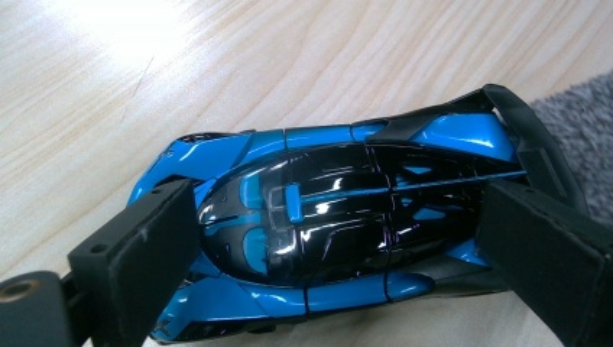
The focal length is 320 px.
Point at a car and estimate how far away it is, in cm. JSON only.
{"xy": [339, 206], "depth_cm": 9.2}
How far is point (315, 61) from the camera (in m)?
0.16
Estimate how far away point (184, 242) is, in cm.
8.2
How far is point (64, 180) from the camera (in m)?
0.13
